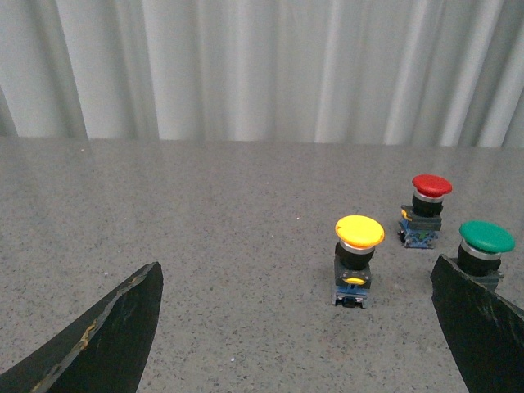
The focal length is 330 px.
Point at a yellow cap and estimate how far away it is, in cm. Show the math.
Location: (359, 231)
Endpoints: (336, 231), (383, 231)
Apparent span = 383 − 336 = 47 px
Real span ≈ 3.8 cm
Distance = focal length × real span ÷ apparent span = 330 × 3.8 ÷ 47 = 26.7 cm
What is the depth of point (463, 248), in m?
0.27
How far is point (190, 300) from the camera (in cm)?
29.4
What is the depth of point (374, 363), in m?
0.24
